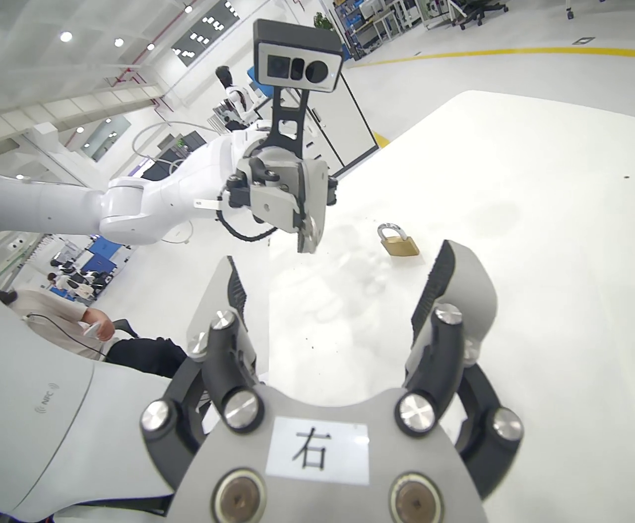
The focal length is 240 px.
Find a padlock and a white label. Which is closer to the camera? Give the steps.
Padlock: at (398, 245), depth: about 32.2 cm
White label: at (305, 449), depth: about 5.6 cm
Depths: 5.6 < 32.2
Answer: white label
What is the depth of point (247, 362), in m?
0.09
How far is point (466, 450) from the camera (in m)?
0.06
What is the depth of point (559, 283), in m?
0.21
